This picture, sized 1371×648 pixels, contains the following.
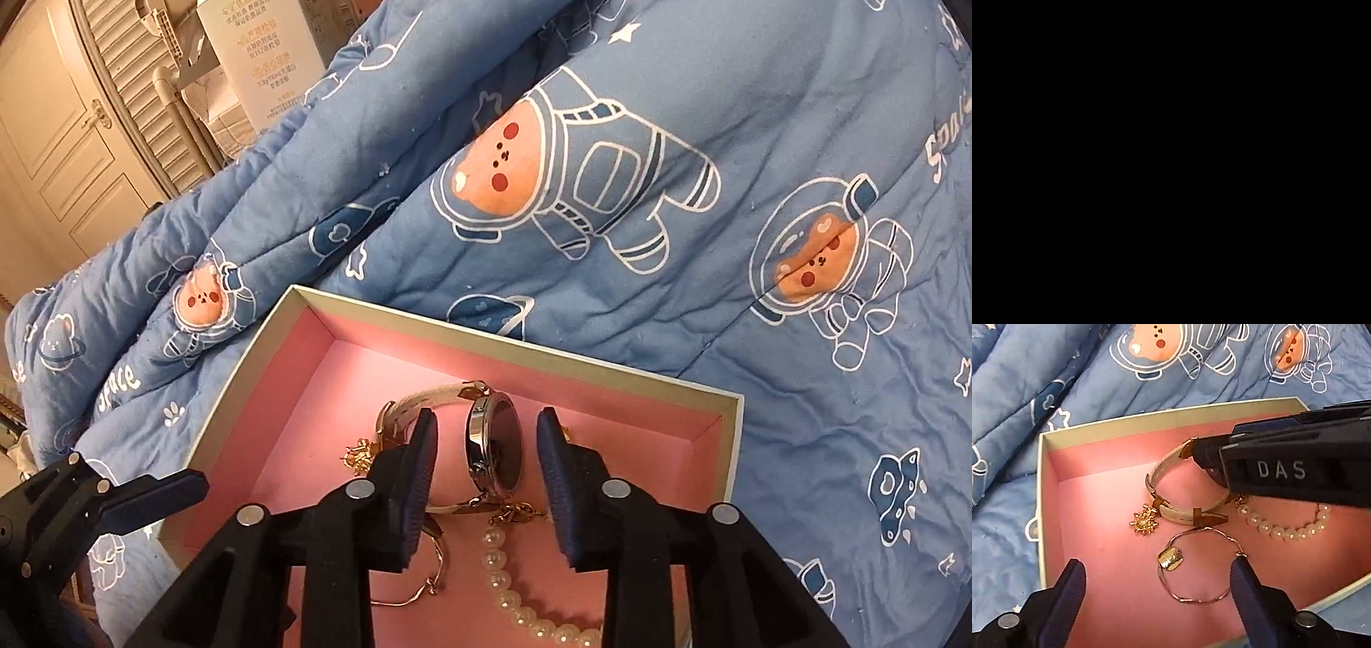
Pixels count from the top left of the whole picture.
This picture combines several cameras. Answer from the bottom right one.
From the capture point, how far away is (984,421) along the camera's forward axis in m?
0.17

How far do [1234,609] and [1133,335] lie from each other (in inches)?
8.10

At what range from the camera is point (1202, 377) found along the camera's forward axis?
24.2cm

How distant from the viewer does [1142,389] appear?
0.735ft

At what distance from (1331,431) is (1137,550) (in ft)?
0.45

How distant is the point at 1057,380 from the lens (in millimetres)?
201

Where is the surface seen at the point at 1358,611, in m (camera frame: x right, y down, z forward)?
(0.125, 0.082, 0.156)

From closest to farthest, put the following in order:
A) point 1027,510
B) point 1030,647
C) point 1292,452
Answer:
point 1030,647
point 1292,452
point 1027,510

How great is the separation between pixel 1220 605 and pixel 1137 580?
5.1 cm

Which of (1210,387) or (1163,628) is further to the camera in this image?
(1210,387)

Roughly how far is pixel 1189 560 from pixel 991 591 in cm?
12.6

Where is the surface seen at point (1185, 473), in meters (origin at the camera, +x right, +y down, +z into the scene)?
(0.010, -0.009, 0.225)

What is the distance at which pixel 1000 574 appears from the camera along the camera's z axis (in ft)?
0.52

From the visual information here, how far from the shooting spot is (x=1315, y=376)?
0.28 metres

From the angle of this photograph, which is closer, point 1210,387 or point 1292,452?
point 1292,452

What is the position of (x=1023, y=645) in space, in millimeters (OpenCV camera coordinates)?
(-39, 43, 64)

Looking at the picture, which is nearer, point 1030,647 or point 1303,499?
point 1030,647

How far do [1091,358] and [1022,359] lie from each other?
0.07 metres

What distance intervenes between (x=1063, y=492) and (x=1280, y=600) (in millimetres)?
171

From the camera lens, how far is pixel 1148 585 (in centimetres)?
16.9

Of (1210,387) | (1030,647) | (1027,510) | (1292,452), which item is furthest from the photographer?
(1210,387)

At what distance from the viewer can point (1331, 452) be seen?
74 mm

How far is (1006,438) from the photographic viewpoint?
18.2cm
